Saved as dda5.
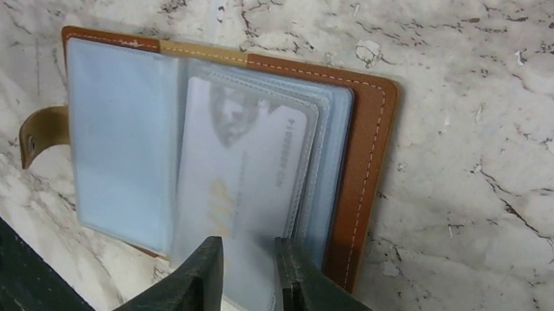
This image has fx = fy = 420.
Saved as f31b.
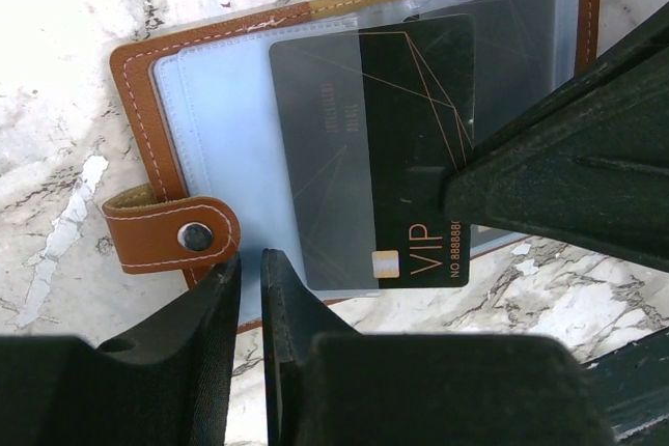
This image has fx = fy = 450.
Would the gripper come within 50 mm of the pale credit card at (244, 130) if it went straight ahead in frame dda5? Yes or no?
Yes

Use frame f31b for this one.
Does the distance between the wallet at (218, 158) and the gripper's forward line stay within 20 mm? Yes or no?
No

